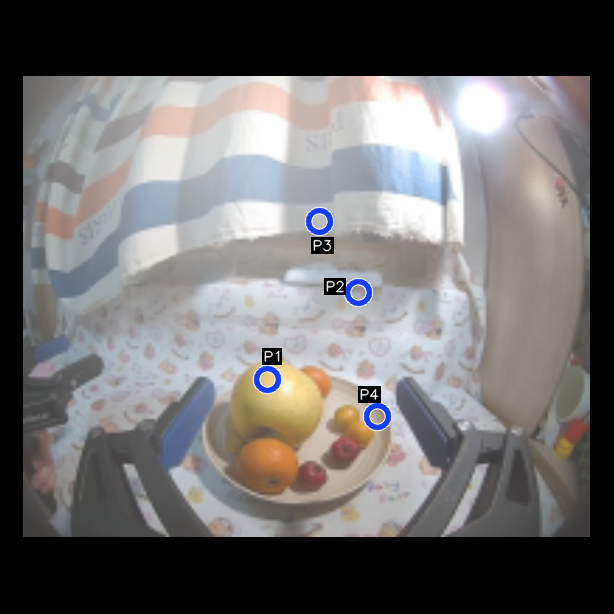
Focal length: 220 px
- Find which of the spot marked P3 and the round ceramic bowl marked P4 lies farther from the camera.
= spot marked P3
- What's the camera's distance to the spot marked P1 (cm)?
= 16.9
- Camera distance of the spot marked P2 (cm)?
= 30.3
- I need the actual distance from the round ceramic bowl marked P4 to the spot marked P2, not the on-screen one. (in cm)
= 17.0
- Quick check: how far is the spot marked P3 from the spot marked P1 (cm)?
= 25.8
